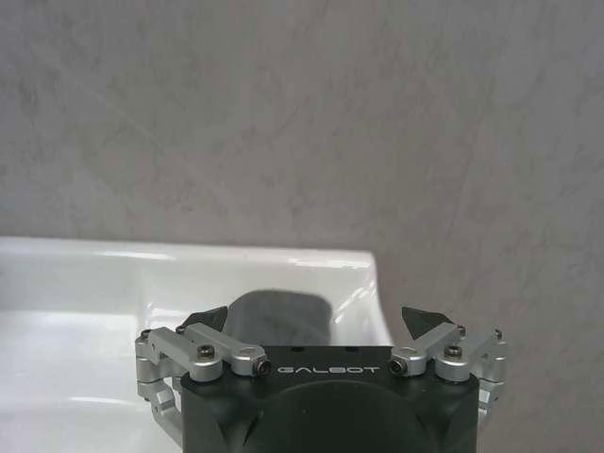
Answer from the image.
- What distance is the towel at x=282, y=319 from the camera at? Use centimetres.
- 29.2 cm.
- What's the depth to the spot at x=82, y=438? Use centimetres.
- 27.6 cm.
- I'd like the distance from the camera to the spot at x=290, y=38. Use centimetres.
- 27.8 cm.
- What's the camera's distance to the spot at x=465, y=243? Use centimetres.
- 37.4 cm.
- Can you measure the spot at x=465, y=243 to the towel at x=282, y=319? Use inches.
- 8.3 in.
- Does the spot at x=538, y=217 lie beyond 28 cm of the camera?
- Yes.
